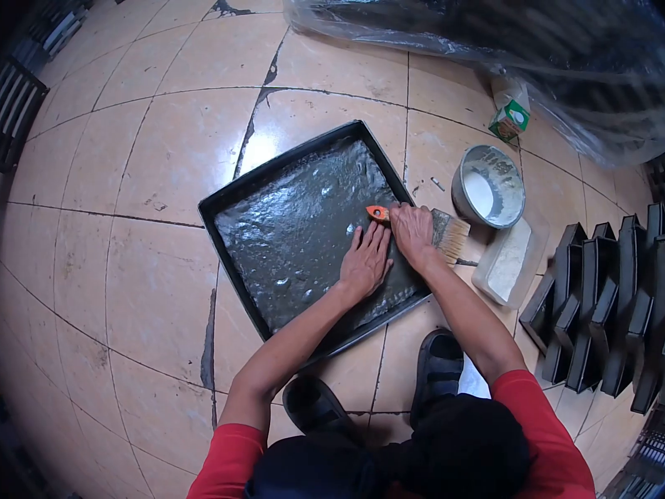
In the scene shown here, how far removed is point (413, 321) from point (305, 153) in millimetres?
464

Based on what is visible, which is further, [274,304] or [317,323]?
[274,304]

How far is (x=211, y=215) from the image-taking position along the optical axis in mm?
523

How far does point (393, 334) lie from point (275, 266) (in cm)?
31.1

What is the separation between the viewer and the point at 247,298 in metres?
0.501

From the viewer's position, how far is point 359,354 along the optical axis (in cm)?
55.2

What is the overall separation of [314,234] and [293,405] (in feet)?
1.301

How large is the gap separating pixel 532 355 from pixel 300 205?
808 mm

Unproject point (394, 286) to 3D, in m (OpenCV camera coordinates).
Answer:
(0.140, 0.083, 0.561)

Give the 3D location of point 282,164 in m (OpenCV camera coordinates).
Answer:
(-0.114, -0.192, 0.548)

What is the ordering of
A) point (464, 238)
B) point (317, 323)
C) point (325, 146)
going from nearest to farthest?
point (317, 323), point (464, 238), point (325, 146)

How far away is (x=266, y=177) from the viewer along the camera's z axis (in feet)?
1.801

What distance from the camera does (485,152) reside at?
509 millimetres

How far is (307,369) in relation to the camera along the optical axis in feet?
1.643

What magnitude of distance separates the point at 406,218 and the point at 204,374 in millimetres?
605

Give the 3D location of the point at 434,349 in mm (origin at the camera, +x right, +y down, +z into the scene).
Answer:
(230, 229, 516)

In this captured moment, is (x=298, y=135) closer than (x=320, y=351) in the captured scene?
No

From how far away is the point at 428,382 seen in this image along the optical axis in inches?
19.36

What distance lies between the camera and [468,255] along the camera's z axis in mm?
575

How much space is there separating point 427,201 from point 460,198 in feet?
0.273

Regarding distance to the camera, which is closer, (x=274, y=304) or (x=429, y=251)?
(x=429, y=251)

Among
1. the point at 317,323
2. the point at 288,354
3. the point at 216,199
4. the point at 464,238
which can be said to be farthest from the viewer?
the point at 216,199

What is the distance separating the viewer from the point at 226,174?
1.846 ft
